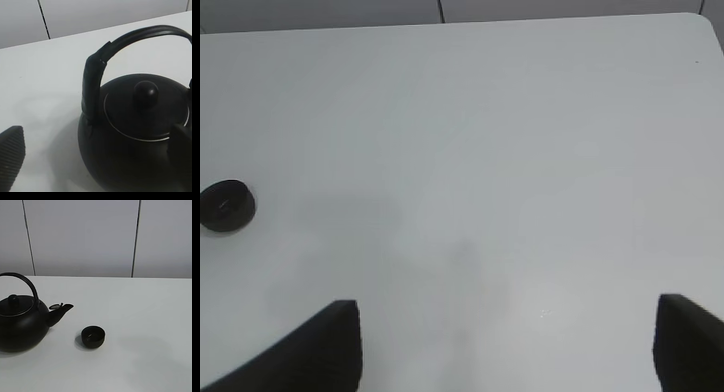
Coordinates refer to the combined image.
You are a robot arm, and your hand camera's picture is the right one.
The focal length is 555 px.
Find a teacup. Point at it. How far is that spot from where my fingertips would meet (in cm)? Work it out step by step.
Where the fingertips would meet: at (515, 367), depth ≈ 12.0 cm
Teacup: at (227, 206), depth ≈ 43.6 cm
Forward = object depth − fingertip depth = 43.6 − 12.0 = 31.6 cm
Right of the fingertips ≈ -21.1 cm
Down from the fingertips ≈ -4.5 cm
Distance = √(forward² + right² + down²) = √(31.6² + (-21.1)² + (-4.5)²) = 38.3 cm
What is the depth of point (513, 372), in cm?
36.2
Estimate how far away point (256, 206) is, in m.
0.46
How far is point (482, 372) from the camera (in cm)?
36.3
